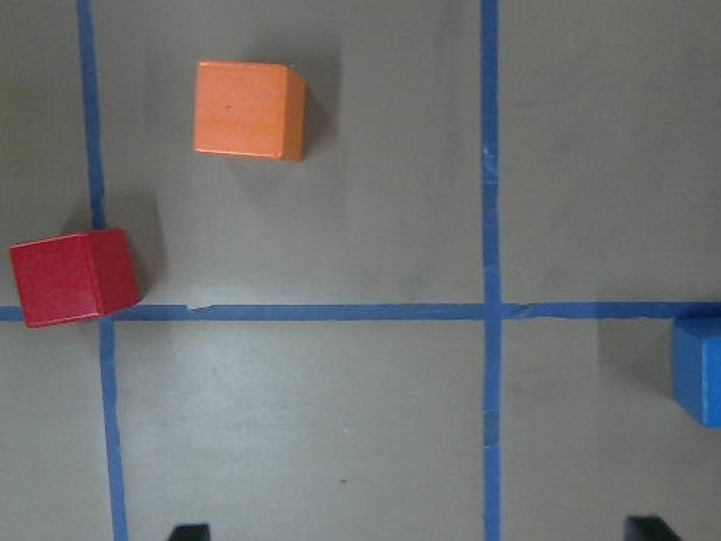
Next, the distance between the spot at (432,25) and the spot at (240,196). I need it in mm. Reply in plain English. Answer: About 151 mm apart.
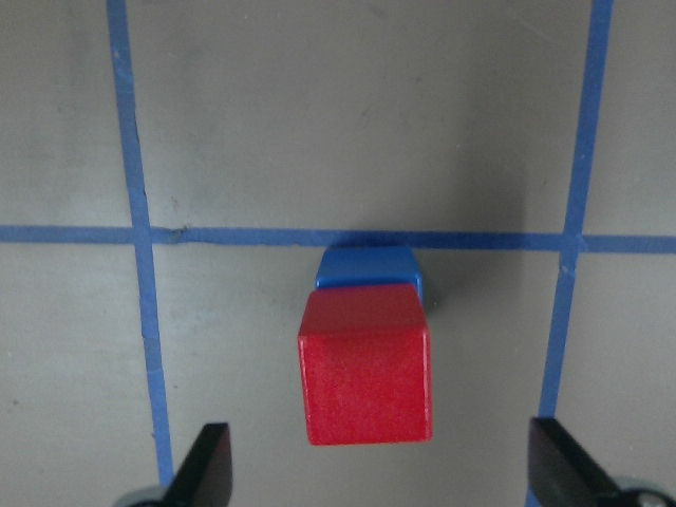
Next, the distance between the spot at (484,294) and the spot at (128,181). I need it in mm. Reply in plain English. Answer: About 205 mm apart.
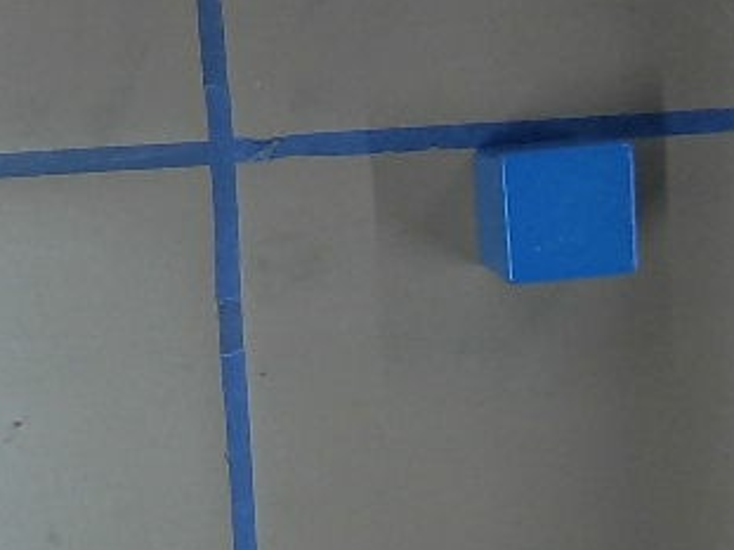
Next, the distance between the spot at (149,232) and the spot at (433,74). I need it in mm. Reply in plain English. Answer: About 132 mm apart.
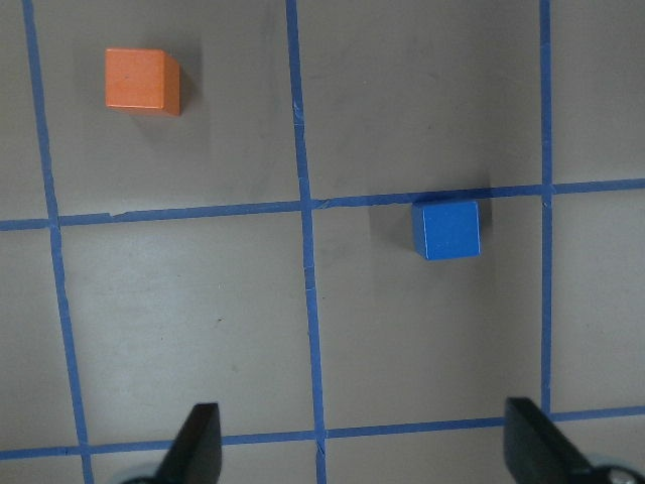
Next, the distance between the spot at (115,443) and the spot at (492,326). I need it in mm. Reply in plain English. Answer: About 406 mm apart.
